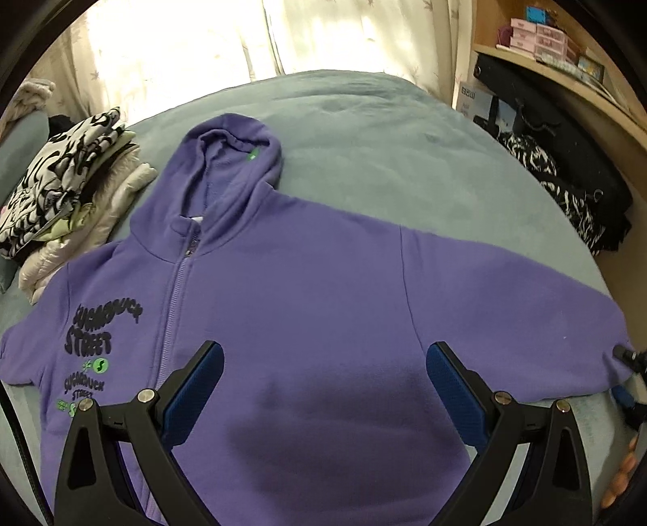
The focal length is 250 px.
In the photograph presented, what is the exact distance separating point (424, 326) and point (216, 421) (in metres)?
0.185

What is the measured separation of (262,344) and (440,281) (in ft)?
0.552

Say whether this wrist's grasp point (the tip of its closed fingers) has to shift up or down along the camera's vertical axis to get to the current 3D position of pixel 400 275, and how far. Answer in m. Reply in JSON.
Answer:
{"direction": "up", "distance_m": 0.034}

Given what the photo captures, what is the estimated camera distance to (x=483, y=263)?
8.72 inches

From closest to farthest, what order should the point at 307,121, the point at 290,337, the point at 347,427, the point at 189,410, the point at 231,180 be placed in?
1. the point at 189,410
2. the point at 347,427
3. the point at 290,337
4. the point at 231,180
5. the point at 307,121

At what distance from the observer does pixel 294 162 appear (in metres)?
0.361

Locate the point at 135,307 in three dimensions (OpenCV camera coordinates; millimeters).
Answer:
(-208, 36, 218)

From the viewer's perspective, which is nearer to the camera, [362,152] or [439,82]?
[362,152]

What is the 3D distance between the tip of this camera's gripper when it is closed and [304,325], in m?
0.074

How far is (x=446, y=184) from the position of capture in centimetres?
31.1

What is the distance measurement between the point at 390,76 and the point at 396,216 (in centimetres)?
83.8

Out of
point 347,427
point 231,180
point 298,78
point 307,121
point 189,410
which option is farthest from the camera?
point 298,78

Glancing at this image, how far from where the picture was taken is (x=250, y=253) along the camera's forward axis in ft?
0.823

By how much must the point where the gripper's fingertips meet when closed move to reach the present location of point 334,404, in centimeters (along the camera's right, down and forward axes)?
(0.8, 5.9, 3.4)

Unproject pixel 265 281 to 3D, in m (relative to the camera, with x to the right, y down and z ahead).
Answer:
(-0.054, 0.006, 0.231)

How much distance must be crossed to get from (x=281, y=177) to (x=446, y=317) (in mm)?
281

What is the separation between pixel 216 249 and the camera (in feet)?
0.847

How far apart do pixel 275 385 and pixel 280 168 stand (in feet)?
0.950

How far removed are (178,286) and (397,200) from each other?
27.4cm

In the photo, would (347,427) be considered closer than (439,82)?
Yes

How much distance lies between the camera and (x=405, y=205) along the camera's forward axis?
287 mm

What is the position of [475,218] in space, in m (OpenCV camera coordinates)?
(0.193, -0.071, 0.269)

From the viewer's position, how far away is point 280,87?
67.4 cm

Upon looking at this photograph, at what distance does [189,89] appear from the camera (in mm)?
844

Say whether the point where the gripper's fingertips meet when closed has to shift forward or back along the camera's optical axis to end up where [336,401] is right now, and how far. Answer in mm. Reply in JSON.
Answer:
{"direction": "forward", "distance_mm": 35}

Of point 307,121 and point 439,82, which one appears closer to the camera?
point 307,121

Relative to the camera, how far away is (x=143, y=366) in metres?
0.179
